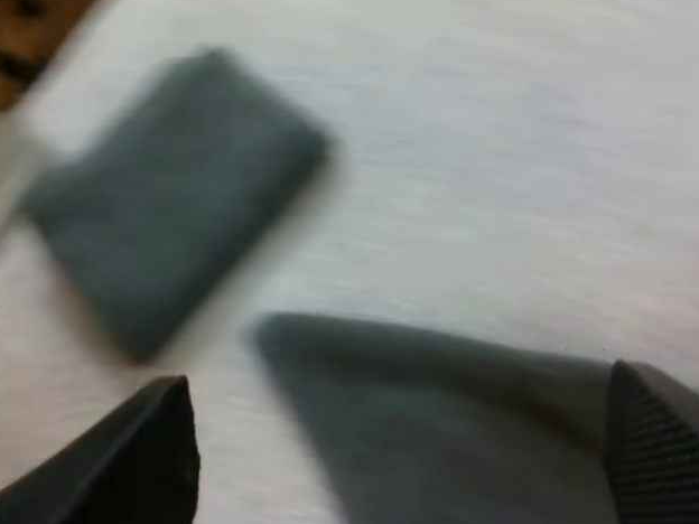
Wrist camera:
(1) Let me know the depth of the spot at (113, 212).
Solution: 15.8 in
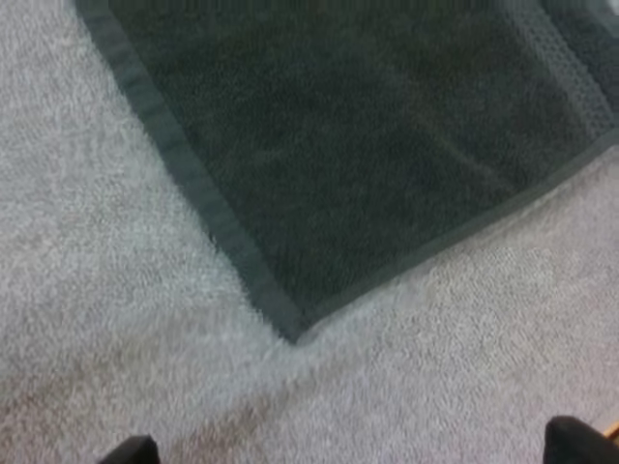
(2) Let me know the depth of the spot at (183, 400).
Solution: 9.5 in
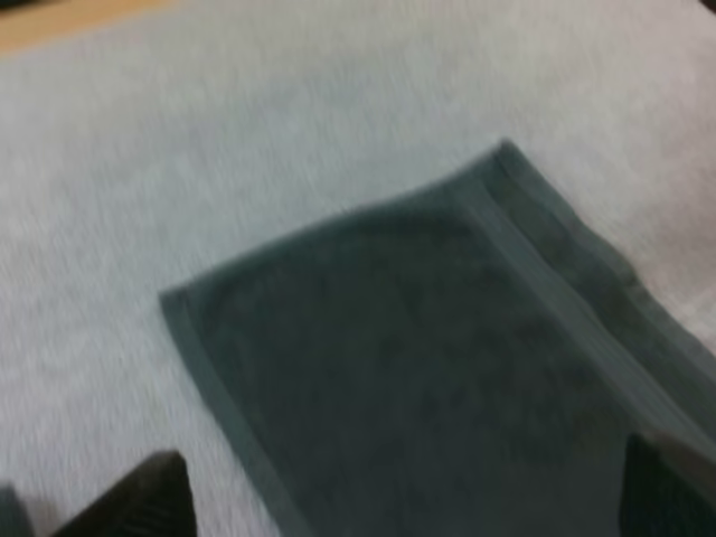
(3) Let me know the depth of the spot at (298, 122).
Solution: 18.7 in
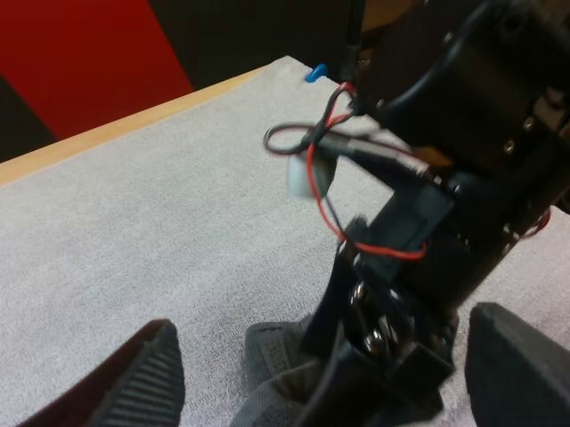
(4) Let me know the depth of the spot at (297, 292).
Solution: 20.9 in
